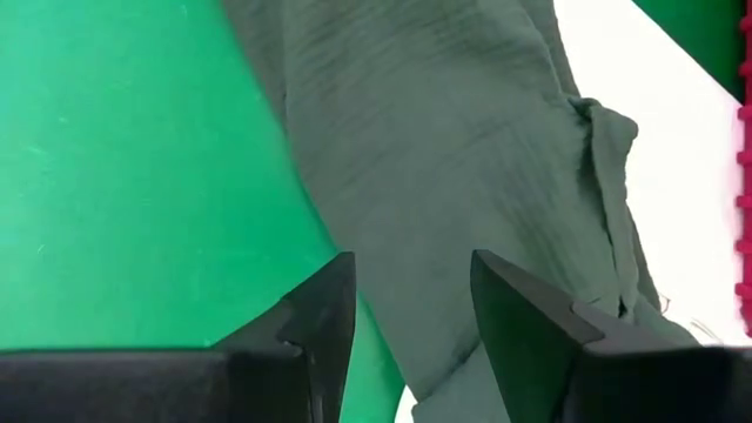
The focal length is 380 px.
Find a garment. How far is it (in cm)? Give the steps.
Pixel: (461, 159)
Edge pixels: (327, 228), (596, 101)
Span in the image = sqrt((596 - 327)^2 + (228 - 101)^2) = 297 px
Physical span: about 16.5 cm
Distance = focal length * physical span / span in the image = 380 * 16.5 / 297 = 21.1 cm
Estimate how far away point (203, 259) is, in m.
0.22
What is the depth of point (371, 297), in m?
0.22
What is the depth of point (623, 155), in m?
0.21
